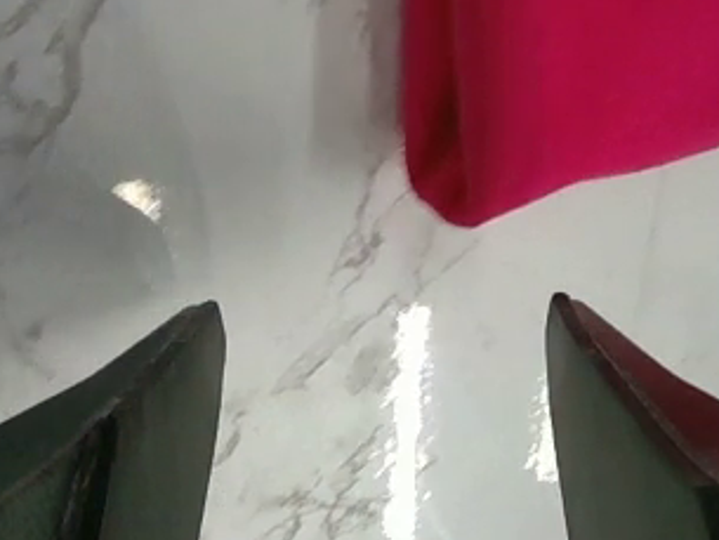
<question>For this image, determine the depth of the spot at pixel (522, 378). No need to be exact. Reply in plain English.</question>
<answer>The depth at the spot at pixel (522, 378) is 223 millimeters.</answer>
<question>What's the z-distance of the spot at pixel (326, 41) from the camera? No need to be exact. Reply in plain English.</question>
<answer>The distance from the camera to the spot at pixel (326, 41) is 152 millimeters.</answer>
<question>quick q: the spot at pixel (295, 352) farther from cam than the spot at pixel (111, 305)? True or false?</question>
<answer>True.</answer>
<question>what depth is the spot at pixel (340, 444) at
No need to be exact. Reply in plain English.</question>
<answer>The distance from the camera to the spot at pixel (340, 444) is 202 millimeters.</answer>
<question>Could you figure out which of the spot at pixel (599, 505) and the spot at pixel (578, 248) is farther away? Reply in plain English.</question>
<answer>Seen from the camera, of the spot at pixel (599, 505) and the spot at pixel (578, 248) the further one is the spot at pixel (578, 248).</answer>
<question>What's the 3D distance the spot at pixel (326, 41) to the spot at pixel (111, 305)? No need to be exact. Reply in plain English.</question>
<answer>Measured point to point, the spot at pixel (326, 41) and the spot at pixel (111, 305) are 56 millimeters apart.</answer>
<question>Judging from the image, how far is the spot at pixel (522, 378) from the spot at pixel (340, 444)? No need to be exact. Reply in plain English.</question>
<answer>Taking depth into account, the spot at pixel (522, 378) and the spot at pixel (340, 444) are 50 millimeters apart.</answer>
